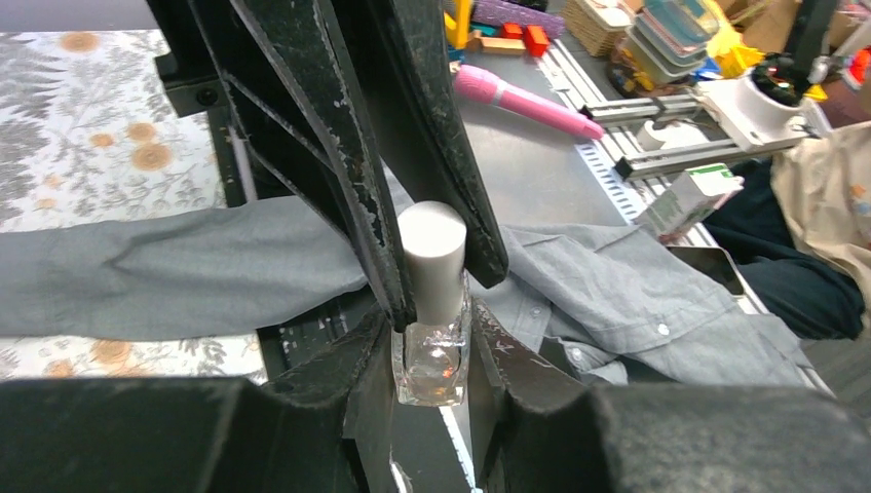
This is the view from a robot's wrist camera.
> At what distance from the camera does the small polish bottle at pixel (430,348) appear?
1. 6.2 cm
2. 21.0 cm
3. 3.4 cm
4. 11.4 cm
4.
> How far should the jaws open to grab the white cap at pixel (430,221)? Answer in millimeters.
12 mm
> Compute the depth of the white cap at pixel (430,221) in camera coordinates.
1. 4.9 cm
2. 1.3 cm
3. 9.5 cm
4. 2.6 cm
3.
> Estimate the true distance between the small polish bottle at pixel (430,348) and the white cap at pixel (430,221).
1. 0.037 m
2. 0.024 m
1.
